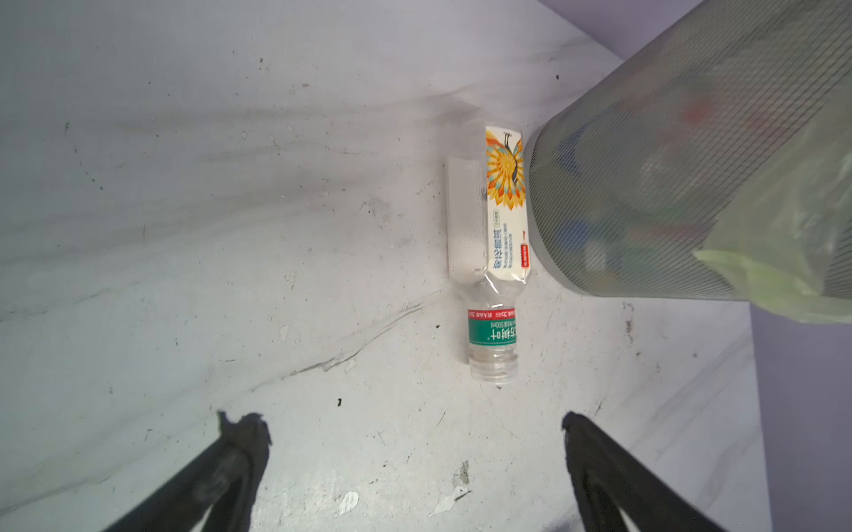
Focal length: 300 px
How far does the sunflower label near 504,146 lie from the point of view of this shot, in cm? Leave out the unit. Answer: 24.2
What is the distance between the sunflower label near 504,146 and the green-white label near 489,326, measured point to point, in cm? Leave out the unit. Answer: 13.6
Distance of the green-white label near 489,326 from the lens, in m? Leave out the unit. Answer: 0.243
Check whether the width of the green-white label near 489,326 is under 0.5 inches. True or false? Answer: false
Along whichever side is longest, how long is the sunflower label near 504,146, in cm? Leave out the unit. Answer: 11.5
